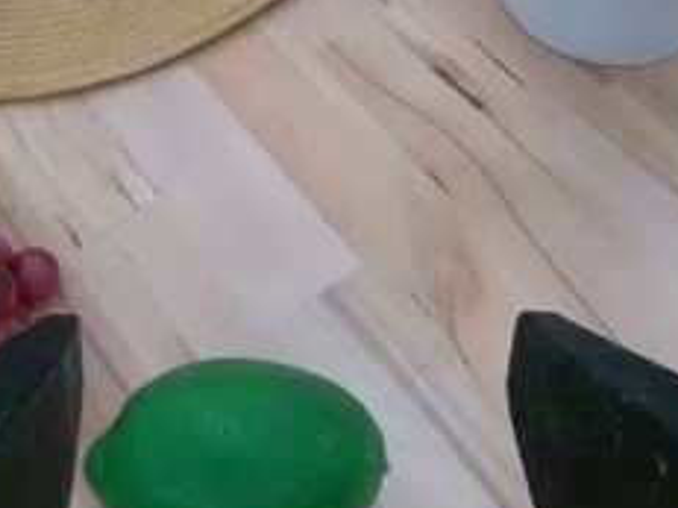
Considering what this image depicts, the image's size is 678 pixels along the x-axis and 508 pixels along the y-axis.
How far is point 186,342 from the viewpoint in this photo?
0.346 meters

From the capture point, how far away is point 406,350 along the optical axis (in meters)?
0.348

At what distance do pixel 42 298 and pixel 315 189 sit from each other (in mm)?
113

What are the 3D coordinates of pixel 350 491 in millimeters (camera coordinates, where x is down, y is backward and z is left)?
(68, -280, -2)

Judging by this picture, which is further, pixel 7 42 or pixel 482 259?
pixel 7 42

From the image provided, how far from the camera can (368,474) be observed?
0.286 m

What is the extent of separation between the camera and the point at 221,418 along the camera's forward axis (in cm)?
27.4

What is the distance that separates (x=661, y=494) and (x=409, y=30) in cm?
34.5

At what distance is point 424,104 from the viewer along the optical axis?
1.285 feet

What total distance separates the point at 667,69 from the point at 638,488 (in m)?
0.348

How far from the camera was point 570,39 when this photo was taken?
393mm

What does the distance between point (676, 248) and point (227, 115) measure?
178 millimetres

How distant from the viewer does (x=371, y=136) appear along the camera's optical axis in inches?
15.13

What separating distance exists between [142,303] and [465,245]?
123 mm

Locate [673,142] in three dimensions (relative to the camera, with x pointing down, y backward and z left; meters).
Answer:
(-0.044, -0.388, -0.128)

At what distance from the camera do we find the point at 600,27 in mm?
380

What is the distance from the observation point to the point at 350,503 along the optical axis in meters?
0.280

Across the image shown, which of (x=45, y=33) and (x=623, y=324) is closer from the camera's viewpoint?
(x=623, y=324)

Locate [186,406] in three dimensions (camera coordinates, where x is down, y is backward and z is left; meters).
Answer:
(0.044, -0.275, 0.045)

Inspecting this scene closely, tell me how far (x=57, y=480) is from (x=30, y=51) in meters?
0.335
